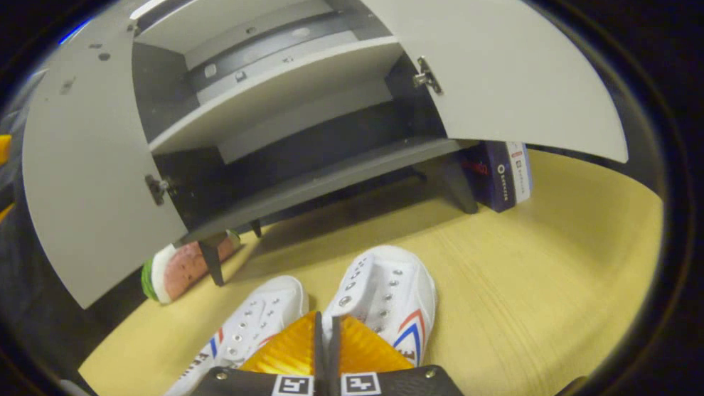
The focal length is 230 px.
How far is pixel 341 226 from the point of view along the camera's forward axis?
472mm

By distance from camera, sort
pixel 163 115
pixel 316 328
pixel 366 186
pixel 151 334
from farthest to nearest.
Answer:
pixel 366 186 → pixel 163 115 → pixel 151 334 → pixel 316 328

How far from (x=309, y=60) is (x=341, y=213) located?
1.280 ft

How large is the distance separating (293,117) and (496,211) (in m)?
0.496

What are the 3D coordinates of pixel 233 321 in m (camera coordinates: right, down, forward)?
(-0.111, 0.134, 0.167)

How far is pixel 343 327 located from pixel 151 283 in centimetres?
46.1

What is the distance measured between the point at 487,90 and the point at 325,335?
26.5 cm

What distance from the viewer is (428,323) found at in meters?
0.133

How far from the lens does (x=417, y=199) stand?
0.480m

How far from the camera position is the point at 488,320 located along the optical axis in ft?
0.495

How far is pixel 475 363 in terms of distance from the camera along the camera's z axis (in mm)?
114

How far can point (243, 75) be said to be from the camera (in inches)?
20.67

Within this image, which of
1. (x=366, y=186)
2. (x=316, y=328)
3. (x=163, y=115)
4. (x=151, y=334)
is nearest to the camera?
(x=316, y=328)

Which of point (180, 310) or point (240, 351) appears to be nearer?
point (240, 351)

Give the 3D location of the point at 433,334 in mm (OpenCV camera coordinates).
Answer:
(78, 134, 161)

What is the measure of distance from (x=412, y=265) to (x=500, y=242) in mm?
155

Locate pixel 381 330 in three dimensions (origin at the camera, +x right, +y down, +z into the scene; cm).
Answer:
(2.3, 10.2, 13.1)

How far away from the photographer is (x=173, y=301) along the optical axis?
1.107 feet

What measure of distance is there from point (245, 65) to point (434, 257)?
71.5 centimetres

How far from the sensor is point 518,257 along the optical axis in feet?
0.690

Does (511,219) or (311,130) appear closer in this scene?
(511,219)

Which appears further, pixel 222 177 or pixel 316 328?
pixel 222 177

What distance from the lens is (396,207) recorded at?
1.562 feet
